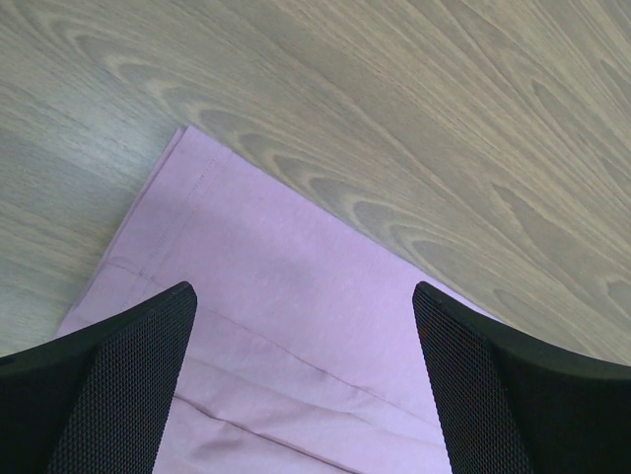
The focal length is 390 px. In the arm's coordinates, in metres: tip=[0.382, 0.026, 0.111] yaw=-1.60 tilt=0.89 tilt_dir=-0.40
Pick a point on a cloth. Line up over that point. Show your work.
Cloth: at (303, 377)
Where the gripper would land: (244, 262)
Error right in the picture ≈ 0.038 m
Error up in the picture ≈ -0.079 m
Picture right, in the arm's axes = (cos(yaw), sin(yaw)) = (cos(-1.60), sin(-1.60)) = (-0.029, -1.000)
Picture up, in the arm's axes = (-sin(yaw), cos(yaw)) = (1.000, -0.029)
Move = error right × picture right + error up × picture up = 0.038 × (-0.029, -1.000) + (-0.079) × (1.000, -0.029) = (-0.080, -0.036) m
Target = tip + move = (0.382, 0.026) + (-0.080, -0.036) = (0.302, -0.010) m
Distance to move = √((-0.080)² + (-0.036)²) = 0.088 m
Lined up before moving (within 0.02 m)? 0.088 ≥ 0.02, so no
